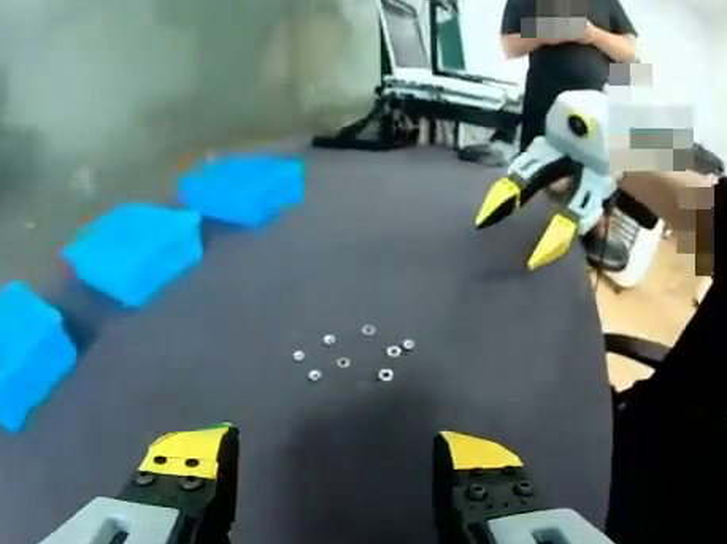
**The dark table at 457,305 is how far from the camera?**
28.7 cm

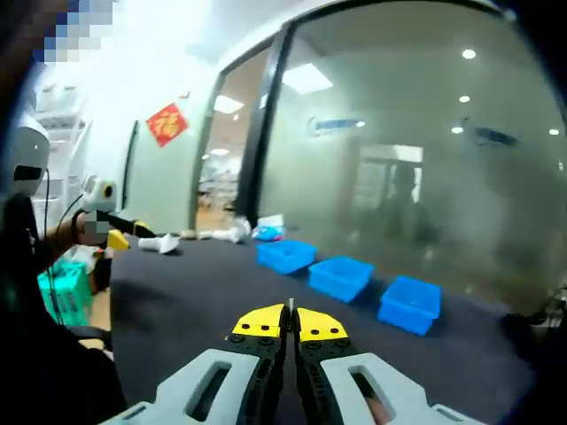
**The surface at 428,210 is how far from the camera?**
47.8 cm

